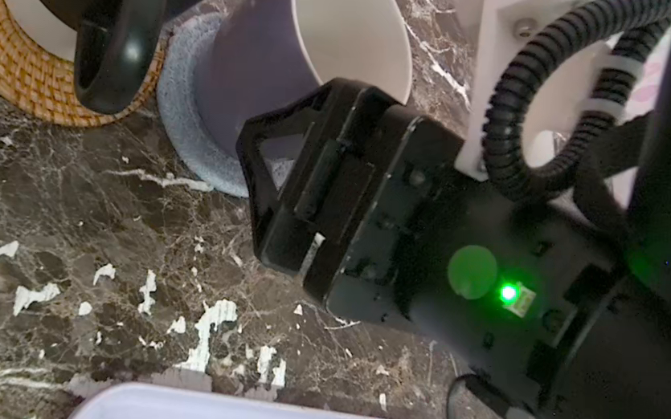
* **grey-blue coaster (x, y):** (187,130)
* **camera range to the lavender mug:** 239 millimeters
